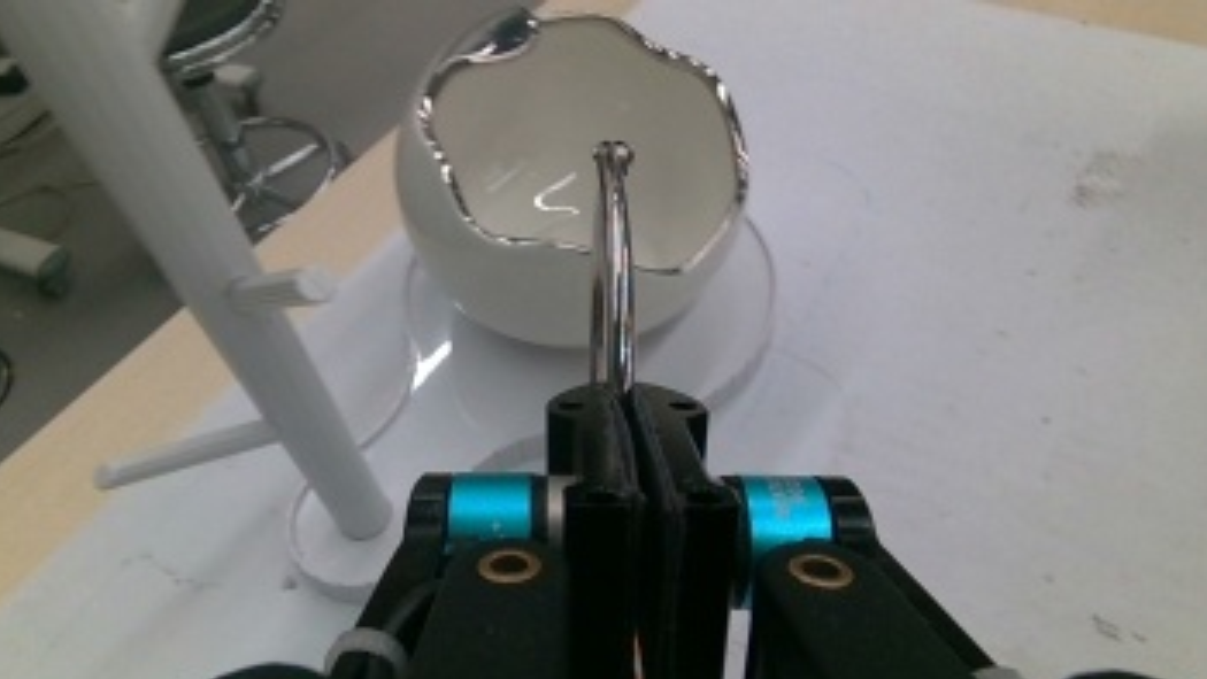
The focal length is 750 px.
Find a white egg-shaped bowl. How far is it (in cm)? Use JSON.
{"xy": [556, 84], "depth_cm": 30.3}
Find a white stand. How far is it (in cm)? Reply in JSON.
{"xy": [67, 39], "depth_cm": 12.4}
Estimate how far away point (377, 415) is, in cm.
30.8
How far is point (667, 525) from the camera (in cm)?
7.9
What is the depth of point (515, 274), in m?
0.249
